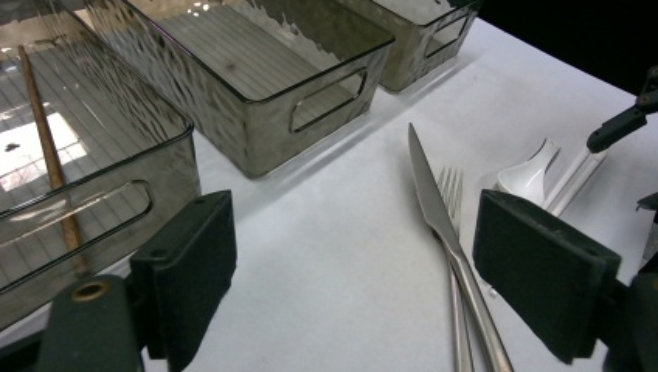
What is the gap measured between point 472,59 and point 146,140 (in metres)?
0.39

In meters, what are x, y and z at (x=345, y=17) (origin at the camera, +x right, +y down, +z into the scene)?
(0.015, -0.153, 0.303)

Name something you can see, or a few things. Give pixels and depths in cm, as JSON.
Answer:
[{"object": "fork", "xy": [452, 189], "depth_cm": 29.1}, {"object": "steel knife", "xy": [433, 210], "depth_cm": 25.3}]

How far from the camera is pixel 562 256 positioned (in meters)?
0.07

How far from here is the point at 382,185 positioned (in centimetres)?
28.1

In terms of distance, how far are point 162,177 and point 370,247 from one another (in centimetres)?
14.3

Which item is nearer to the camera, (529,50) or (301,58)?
(301,58)

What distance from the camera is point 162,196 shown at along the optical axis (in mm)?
196

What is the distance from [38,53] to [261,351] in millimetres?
332

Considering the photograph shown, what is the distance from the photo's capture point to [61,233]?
0.683ft

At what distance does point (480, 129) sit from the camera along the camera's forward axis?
1.144ft

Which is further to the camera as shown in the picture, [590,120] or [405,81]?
[590,120]

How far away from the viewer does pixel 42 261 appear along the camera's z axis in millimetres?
197

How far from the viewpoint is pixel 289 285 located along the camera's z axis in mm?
216

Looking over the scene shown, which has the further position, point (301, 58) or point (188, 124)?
point (301, 58)

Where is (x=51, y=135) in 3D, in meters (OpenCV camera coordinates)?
(-0.209, -0.038, 0.252)

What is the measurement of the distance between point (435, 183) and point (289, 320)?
0.15m

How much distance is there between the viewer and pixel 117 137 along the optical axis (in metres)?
0.26
